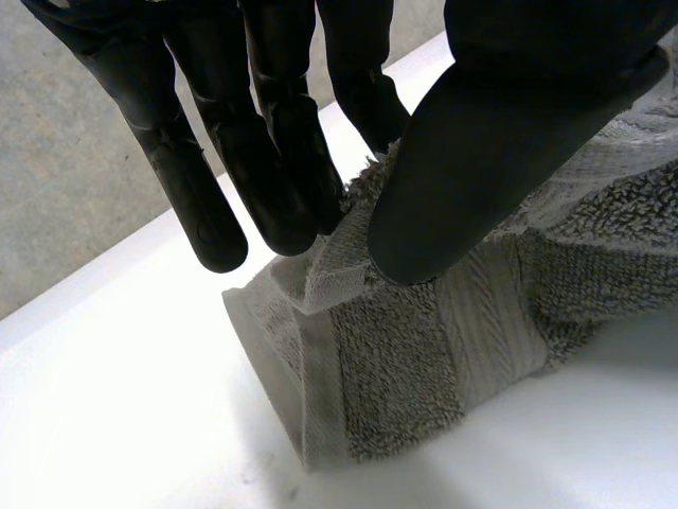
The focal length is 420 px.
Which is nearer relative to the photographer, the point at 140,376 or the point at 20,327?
the point at 140,376

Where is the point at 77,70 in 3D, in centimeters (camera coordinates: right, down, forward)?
(-36.4, -26.0, 57.1)

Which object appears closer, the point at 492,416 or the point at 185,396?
the point at 492,416

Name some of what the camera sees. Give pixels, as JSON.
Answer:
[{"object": "towel", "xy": [425, 360]}]

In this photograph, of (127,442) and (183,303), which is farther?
(183,303)

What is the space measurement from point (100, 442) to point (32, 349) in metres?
0.263

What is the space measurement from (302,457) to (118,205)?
592 millimetres

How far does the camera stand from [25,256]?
0.604 m

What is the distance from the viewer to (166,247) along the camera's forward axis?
20.50 inches

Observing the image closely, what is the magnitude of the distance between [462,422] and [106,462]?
21.3 centimetres

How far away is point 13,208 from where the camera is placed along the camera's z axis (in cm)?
58.1

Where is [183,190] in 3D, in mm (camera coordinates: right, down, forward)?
(-46, -20, 122)

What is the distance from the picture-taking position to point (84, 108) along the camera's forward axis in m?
0.588

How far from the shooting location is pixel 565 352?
0.167 m

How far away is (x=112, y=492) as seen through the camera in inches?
8.87

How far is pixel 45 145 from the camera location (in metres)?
0.578

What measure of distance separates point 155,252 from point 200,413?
336 millimetres

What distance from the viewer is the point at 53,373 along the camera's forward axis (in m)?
0.379
